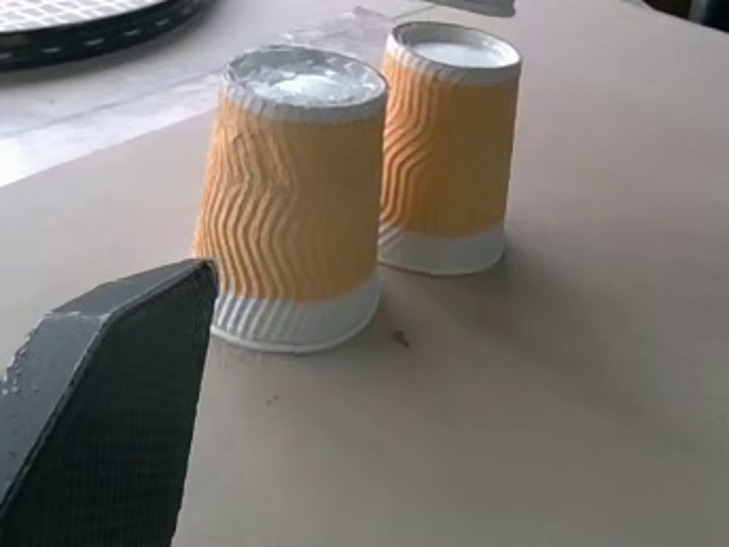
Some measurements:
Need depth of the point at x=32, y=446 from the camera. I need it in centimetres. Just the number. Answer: 6.5
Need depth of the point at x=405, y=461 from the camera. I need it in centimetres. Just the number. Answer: 24.8
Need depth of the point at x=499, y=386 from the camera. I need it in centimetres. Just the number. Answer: 28.1
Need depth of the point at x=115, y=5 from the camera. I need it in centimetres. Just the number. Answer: 50.9
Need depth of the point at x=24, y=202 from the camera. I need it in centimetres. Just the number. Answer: 33.4
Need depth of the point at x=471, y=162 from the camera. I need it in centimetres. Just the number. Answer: 31.4
